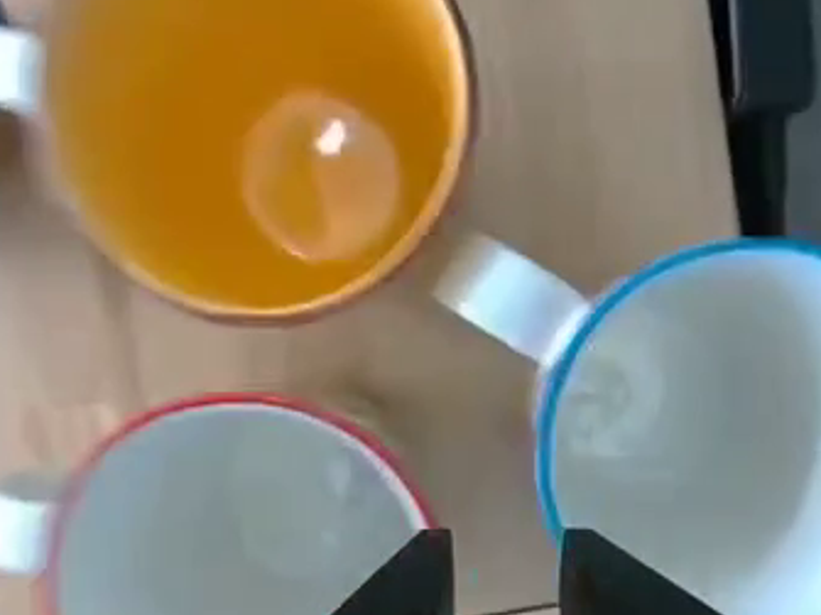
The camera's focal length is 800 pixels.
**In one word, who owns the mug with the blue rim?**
Unknown

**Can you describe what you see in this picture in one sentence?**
Three mugs seen from above stand on a light wooden surface, with dark gripper fingers at the bottom edge and some black items at the top right.

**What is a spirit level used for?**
It is used to check whether a surface is perfectly horizontal or vertical.

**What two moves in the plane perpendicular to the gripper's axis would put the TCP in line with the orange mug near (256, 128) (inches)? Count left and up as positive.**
(2.7, 2.3)

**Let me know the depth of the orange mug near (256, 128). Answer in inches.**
9.6

